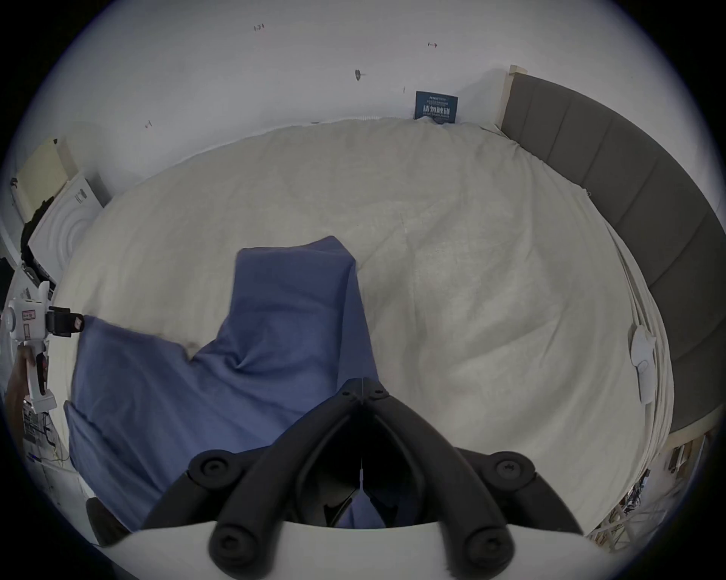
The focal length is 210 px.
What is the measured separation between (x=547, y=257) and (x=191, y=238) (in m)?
0.546

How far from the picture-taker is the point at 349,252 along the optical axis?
0.240 meters

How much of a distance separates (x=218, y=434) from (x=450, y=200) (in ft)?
1.330

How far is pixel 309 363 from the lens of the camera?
165mm

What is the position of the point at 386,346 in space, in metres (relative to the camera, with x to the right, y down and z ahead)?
(0.020, 0.049, 0.185)

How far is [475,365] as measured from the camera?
0.173 meters

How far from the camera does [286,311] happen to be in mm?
185

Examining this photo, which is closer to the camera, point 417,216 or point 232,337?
point 232,337

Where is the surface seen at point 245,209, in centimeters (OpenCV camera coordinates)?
(-18.7, -13.0, 29.6)

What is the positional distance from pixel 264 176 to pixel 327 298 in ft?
1.065

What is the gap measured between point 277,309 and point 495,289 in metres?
0.228

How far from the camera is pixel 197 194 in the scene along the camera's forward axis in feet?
1.149

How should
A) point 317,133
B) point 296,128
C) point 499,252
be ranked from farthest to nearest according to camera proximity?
point 296,128, point 317,133, point 499,252

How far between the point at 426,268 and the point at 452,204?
134 mm

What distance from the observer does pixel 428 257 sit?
23.3cm

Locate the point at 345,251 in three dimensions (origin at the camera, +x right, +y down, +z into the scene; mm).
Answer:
(-19, -43, 232)

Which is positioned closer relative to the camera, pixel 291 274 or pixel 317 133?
pixel 291 274

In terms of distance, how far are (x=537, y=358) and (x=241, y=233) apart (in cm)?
39.5

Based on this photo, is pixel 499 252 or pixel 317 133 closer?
pixel 499 252

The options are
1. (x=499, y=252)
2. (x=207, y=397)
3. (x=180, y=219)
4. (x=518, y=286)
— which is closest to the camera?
(x=207, y=397)

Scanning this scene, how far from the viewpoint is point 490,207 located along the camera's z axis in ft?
0.927

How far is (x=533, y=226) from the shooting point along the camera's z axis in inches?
10.30

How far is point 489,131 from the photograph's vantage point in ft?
1.854
